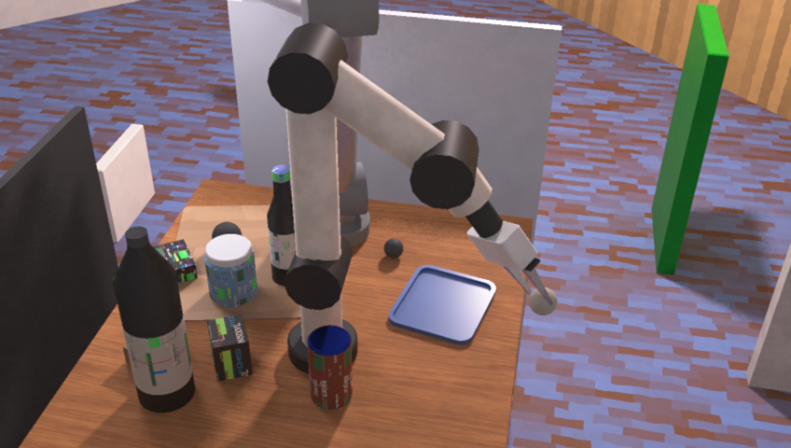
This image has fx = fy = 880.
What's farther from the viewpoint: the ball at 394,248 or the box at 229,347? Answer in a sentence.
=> The ball lies farther out.
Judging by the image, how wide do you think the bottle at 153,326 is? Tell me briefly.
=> About 0.08 m across.
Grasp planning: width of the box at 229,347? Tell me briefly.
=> About 0.06 m.
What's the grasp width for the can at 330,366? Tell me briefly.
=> About 0.06 m across.
